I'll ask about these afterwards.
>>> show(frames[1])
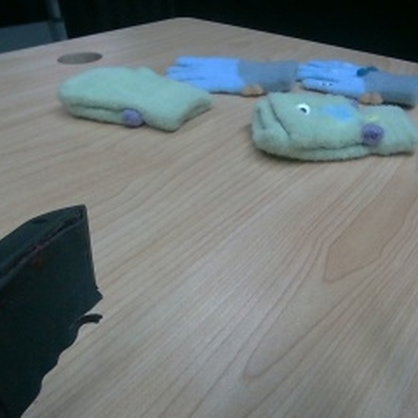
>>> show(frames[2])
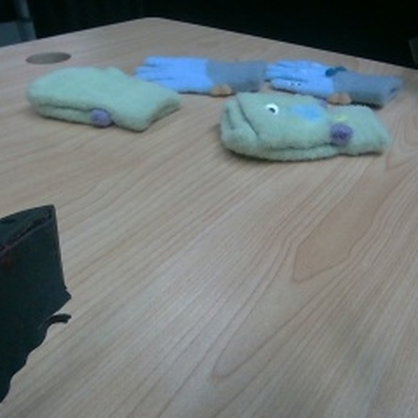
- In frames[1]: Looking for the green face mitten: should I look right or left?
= right
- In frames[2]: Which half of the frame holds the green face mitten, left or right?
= right
